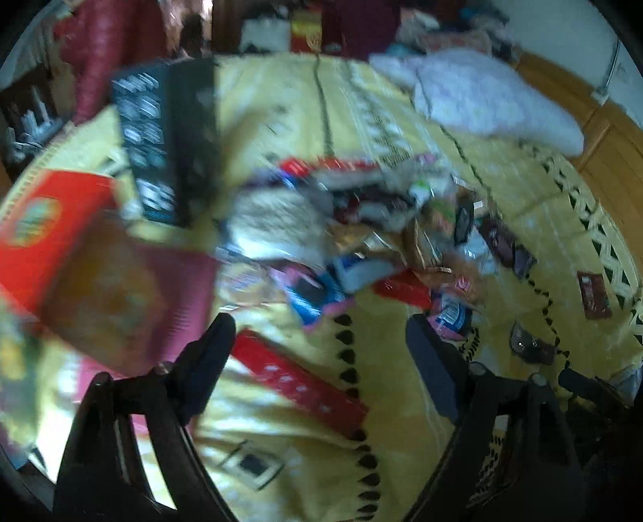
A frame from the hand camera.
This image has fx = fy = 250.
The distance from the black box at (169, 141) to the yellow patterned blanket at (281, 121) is 11.9 in.
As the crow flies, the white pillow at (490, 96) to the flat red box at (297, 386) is 34.6 in.
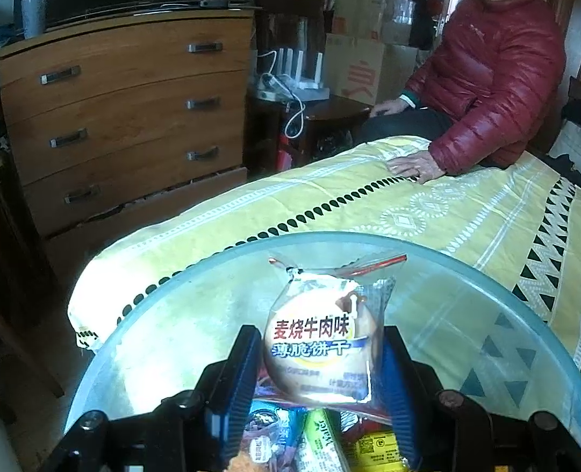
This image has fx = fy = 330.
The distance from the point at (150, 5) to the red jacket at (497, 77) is 37.6 in.
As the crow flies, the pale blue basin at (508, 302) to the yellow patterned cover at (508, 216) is 17.9 in.
